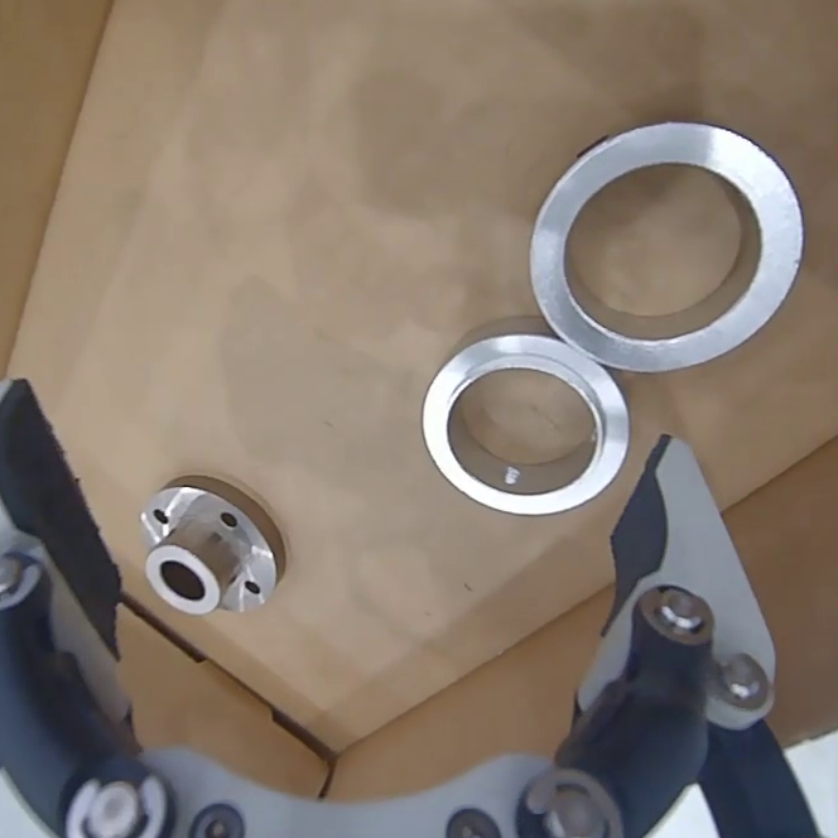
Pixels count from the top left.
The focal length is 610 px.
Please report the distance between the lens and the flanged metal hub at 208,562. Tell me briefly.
The z-distance from the camera to the flanged metal hub at 208,562 is 0.200 metres.
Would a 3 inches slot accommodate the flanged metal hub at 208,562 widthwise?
Yes
